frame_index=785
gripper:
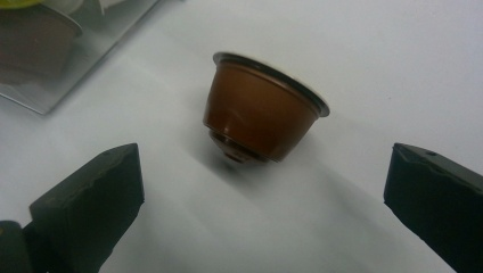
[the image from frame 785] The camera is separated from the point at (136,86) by 13.8 cm.
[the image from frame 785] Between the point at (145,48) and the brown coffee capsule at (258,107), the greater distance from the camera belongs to the point at (145,48).
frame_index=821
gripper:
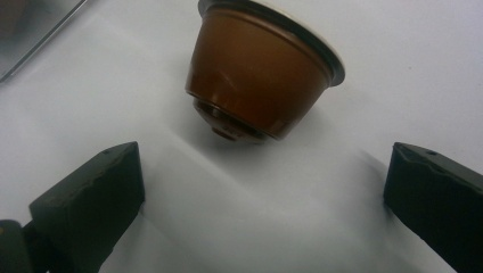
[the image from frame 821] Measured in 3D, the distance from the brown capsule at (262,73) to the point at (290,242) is 6.3 cm.
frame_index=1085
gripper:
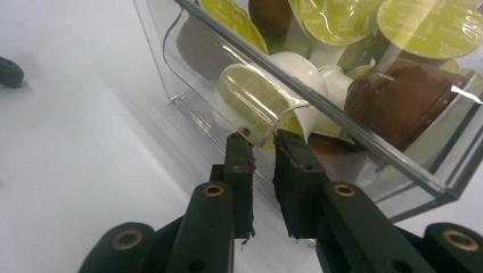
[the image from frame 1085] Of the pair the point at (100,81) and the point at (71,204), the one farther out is the point at (100,81).
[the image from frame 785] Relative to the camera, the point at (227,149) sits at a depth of 9.8 cm.
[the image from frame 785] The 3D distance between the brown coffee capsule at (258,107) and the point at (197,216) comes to 6.0 cm.
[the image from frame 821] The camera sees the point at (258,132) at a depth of 7.6 cm.
